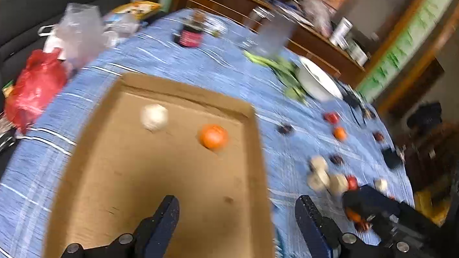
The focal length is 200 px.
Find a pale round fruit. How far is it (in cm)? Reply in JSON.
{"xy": [154, 117], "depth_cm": 23.1}
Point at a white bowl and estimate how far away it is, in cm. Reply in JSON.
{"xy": [316, 82], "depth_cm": 43.6}
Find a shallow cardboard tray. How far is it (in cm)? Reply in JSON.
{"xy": [115, 173], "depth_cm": 18.6}
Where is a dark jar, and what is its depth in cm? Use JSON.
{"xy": [190, 35], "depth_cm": 37.5}
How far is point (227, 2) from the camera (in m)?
0.879
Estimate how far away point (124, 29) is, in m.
0.689
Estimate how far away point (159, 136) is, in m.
0.237
